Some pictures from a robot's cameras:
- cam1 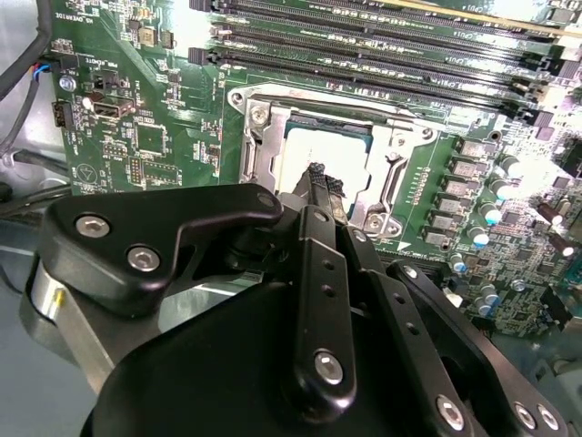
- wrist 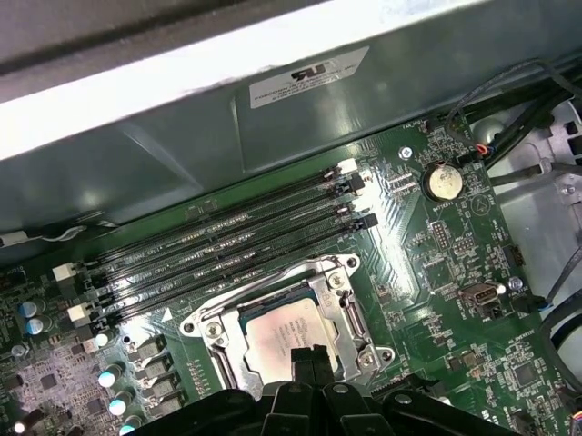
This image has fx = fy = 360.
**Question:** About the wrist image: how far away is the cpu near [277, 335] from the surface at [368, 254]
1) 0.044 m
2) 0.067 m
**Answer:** 2

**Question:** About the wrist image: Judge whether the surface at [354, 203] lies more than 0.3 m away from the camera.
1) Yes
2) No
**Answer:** 2

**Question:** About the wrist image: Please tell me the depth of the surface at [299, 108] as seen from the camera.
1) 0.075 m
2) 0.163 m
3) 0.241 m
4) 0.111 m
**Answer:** 4

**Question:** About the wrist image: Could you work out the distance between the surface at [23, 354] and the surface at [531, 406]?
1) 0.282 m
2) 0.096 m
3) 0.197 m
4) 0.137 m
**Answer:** 1

